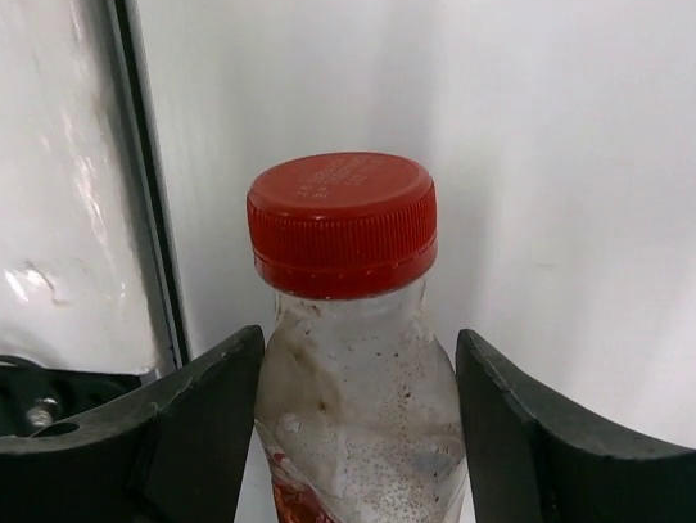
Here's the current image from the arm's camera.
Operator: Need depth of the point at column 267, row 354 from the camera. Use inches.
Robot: Approximately 5.1 inches
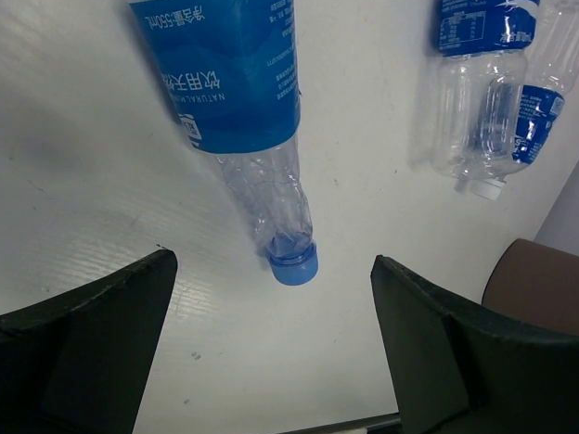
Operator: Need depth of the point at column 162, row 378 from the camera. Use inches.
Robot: Approximately 9.4 inches
